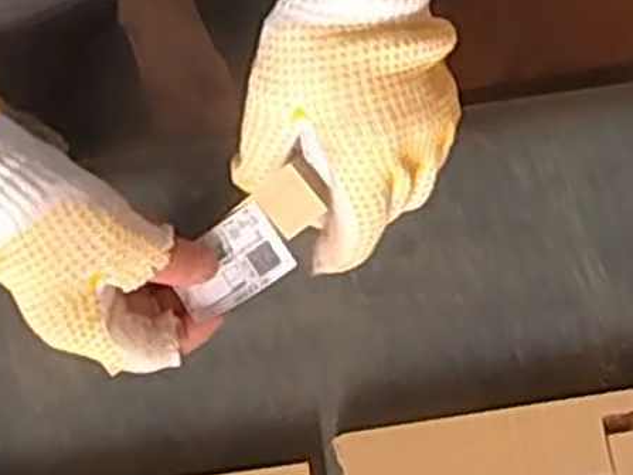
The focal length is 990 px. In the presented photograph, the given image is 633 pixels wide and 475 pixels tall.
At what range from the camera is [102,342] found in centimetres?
47.2

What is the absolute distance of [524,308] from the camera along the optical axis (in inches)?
23.17

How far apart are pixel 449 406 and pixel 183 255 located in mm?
189

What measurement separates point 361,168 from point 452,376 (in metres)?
0.18

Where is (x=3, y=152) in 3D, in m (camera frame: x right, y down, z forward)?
(-0.146, -0.040, 0.458)

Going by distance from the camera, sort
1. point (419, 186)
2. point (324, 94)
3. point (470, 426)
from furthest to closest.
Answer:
1. point (470, 426)
2. point (419, 186)
3. point (324, 94)

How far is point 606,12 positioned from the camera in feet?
4.45

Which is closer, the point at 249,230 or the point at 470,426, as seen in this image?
the point at 249,230

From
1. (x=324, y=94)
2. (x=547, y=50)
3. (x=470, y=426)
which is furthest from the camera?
(x=547, y=50)

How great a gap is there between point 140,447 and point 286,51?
256 millimetres

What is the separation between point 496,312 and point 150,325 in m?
0.21

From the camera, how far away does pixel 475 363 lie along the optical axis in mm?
580

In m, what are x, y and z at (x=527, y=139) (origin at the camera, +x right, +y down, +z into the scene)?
(0.129, -0.060, 0.610)

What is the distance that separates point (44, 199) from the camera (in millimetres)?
456

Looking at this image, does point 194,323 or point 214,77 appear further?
point 214,77

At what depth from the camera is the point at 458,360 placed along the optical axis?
0.58 meters

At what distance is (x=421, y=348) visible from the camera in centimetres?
58.4

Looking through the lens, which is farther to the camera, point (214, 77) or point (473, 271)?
point (214, 77)

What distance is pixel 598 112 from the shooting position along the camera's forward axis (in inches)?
24.01

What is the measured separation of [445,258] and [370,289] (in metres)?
0.05

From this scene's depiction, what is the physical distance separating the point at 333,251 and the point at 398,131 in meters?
0.07

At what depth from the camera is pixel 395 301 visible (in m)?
0.59

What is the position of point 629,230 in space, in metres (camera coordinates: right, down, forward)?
(0.188, -0.004, 0.598)
